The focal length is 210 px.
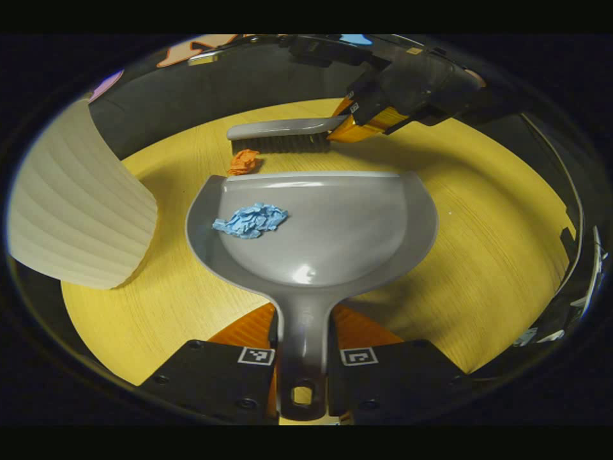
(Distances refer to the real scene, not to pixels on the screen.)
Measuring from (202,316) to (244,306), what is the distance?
0.146ft

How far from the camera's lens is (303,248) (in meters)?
0.18

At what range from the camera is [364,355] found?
6.6 centimetres

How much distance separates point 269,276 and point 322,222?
2.97 inches

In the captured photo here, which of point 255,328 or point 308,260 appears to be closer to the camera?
point 255,328

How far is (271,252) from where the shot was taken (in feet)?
0.58

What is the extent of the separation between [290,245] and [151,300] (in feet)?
0.56

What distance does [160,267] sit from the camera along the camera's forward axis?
7.03 inches

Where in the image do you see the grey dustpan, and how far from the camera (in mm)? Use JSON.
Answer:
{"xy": [321, 236], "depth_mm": 183}

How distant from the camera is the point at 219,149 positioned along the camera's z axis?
0.29m

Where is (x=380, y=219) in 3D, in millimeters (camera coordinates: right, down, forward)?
(72, -12, 186)

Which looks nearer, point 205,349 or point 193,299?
point 205,349

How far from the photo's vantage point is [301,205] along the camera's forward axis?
0.660ft

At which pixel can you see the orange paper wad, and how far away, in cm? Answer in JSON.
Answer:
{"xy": [243, 161], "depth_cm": 23.0}

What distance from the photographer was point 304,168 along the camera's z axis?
0.812ft

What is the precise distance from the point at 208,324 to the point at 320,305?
107 millimetres

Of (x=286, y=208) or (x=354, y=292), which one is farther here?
(x=286, y=208)

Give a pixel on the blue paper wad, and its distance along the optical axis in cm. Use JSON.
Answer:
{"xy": [249, 220], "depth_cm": 18.4}

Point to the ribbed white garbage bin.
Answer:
[82, 217]

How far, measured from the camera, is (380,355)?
0.213 feet

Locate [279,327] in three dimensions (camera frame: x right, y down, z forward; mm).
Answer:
(-15, 62, 101)
